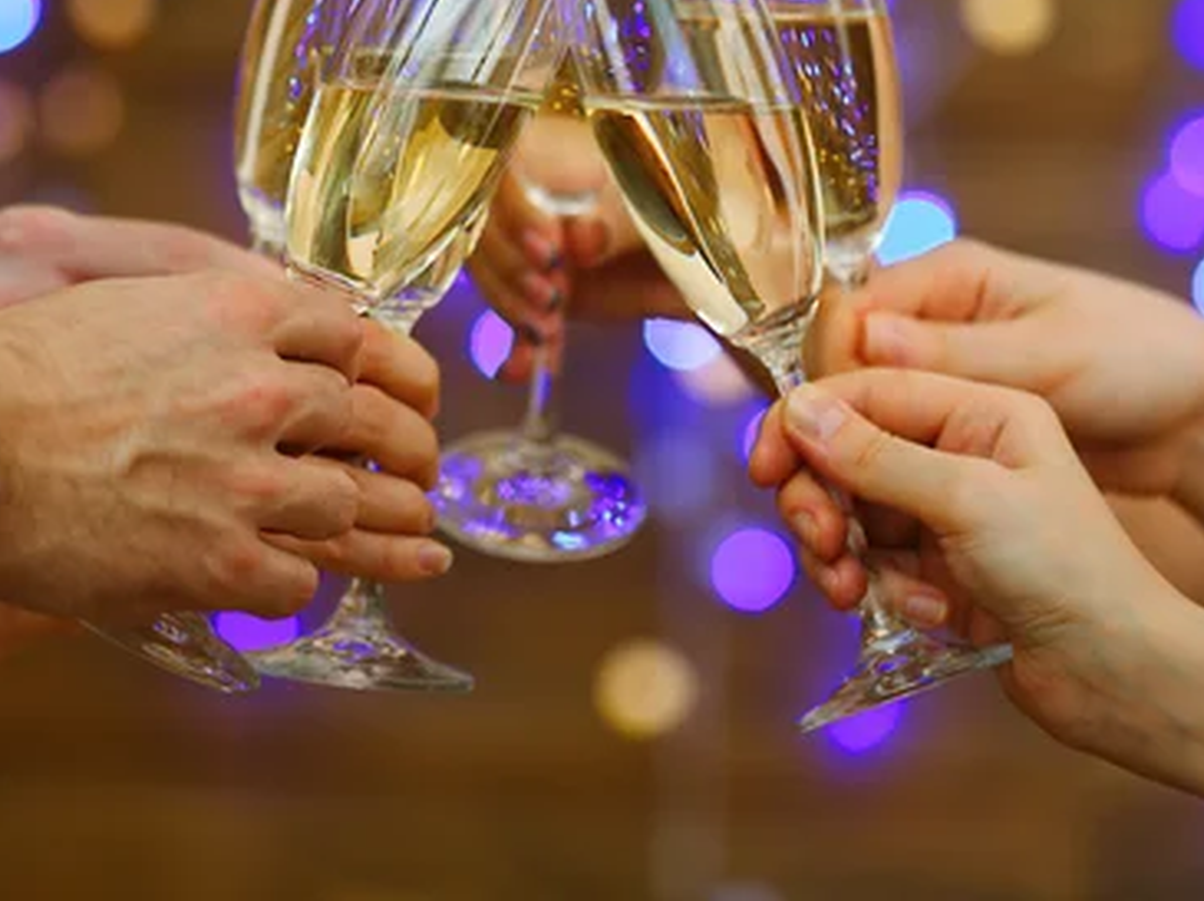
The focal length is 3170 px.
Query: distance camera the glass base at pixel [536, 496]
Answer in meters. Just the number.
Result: 0.917
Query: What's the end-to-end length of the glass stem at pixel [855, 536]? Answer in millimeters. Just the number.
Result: 84
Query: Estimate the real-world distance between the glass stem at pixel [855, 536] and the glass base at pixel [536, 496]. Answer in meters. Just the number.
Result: 0.119
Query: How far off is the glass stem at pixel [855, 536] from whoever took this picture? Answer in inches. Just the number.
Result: 32.6
